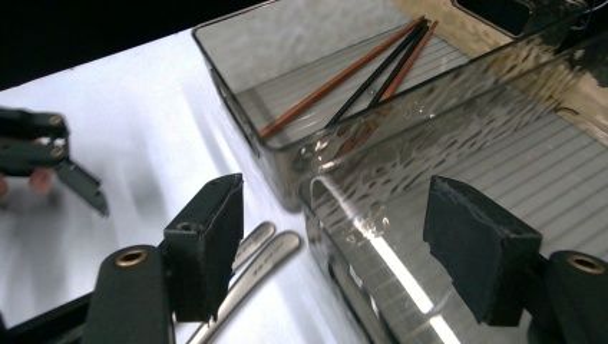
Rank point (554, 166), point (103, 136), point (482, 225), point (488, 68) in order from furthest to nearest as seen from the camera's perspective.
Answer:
point (103, 136), point (554, 166), point (488, 68), point (482, 225)

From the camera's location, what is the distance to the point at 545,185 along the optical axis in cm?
22.5

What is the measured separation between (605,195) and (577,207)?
24 millimetres

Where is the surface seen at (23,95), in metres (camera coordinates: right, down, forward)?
(-0.316, -0.087, 0.350)

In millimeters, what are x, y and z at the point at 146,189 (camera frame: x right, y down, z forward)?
(-131, 15, 259)

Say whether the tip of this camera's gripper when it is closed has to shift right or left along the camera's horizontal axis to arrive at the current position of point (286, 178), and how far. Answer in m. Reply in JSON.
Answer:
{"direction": "left", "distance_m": 0.020}

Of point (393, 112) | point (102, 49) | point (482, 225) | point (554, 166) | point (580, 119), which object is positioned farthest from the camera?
point (102, 49)

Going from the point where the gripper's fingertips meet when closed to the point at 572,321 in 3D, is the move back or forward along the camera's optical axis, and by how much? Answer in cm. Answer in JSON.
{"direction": "back", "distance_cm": 6.1}

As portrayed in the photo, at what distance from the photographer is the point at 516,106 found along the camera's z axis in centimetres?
22.0

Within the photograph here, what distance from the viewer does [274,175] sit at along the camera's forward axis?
19.7 centimetres

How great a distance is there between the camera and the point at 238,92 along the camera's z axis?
315 mm

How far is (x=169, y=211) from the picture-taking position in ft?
0.80

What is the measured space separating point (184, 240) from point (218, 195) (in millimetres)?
20

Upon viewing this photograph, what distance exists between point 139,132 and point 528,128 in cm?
34.6

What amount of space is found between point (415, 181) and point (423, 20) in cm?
21.8

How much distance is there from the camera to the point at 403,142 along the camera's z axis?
181 millimetres

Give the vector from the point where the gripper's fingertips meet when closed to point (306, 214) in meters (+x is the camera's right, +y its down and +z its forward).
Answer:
(-0.008, 0.014, 0.042)

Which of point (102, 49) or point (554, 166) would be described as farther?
point (102, 49)

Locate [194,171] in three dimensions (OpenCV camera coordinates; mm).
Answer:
(-93, -1, 265)

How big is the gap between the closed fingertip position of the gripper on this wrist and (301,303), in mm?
113

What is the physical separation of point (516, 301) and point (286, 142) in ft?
0.73

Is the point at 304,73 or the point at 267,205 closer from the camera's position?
the point at 267,205

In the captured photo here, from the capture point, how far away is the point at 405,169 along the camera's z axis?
0.685 feet

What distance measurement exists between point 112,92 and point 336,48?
0.813 ft

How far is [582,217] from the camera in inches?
8.24

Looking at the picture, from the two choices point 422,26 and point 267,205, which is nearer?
point 267,205

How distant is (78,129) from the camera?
0.31 metres
